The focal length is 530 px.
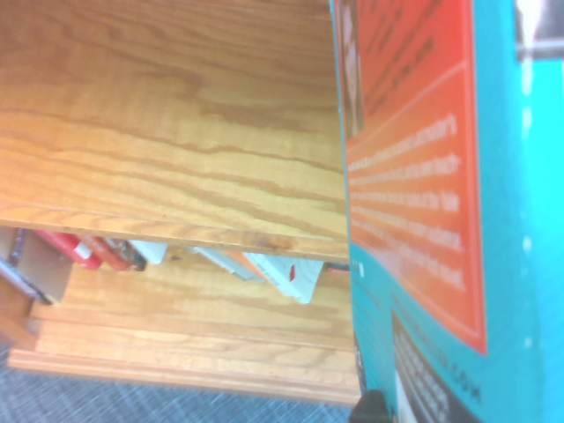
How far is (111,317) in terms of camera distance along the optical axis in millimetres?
854

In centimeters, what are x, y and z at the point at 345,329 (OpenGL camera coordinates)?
(9.9, -19.8, -86.0)

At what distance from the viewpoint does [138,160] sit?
1.837 ft

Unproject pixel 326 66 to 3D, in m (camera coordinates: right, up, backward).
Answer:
(0.050, 0.164, -0.627)

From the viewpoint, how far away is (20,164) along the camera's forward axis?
549 millimetres

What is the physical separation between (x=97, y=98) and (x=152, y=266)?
36.9cm

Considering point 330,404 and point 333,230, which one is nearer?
point 333,230

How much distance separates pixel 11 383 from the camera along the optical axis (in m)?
0.90

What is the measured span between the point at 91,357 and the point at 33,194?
395 millimetres

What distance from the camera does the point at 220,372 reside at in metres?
0.84

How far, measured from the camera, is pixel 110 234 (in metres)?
0.53

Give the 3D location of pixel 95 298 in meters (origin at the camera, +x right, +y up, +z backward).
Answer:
(-0.301, -0.148, -0.863)

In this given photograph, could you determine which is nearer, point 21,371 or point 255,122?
point 255,122

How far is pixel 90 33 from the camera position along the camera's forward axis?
2.057ft

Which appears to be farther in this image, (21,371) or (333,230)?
(21,371)

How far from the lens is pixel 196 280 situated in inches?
34.74

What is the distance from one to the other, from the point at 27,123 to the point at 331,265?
19.98 inches

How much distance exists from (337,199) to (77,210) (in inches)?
10.20

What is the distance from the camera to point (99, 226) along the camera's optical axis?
52.4 centimetres

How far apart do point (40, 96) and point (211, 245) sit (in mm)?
254

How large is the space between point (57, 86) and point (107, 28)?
96 millimetres
